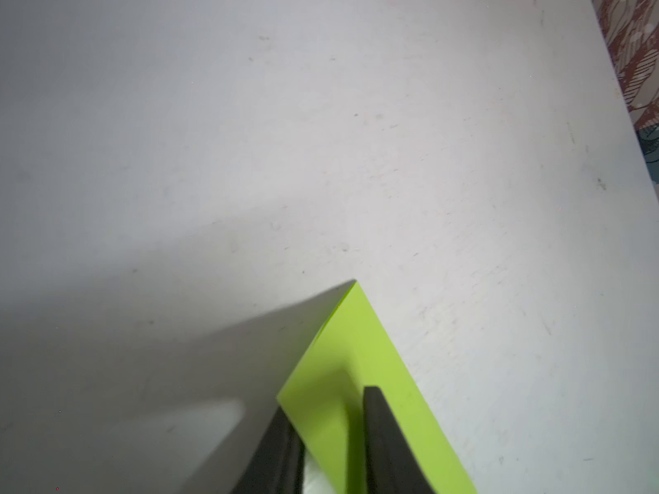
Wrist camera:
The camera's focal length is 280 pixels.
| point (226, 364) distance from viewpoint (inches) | 3.7 |
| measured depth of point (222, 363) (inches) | 3.6 |
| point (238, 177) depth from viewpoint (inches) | 4.0 |
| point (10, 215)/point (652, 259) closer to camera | point (10, 215) |
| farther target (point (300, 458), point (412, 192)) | point (412, 192) |
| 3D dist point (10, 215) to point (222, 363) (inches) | 2.6 |
